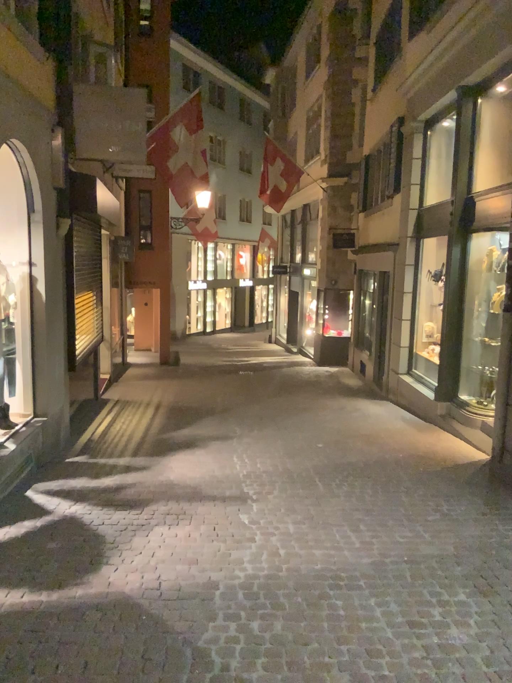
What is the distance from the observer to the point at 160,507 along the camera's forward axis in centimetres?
438

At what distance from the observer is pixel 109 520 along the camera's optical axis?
4086 millimetres

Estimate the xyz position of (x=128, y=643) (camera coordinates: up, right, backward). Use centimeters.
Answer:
(-144, -59, -265)

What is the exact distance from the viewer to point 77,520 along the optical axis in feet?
13.3

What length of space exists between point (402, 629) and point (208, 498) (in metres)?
2.10

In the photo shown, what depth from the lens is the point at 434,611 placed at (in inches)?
119

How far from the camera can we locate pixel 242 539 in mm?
3863

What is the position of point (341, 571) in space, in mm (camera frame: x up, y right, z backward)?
(-1433, 523, -3441)

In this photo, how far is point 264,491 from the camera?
486cm

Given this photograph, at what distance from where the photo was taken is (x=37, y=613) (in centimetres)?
286

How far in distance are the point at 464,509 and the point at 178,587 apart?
250 centimetres

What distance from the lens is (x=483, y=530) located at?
13.5 ft

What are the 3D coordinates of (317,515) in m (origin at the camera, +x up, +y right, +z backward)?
(-1.38, 0.48, -4.36)

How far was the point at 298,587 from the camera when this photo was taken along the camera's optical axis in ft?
10.6
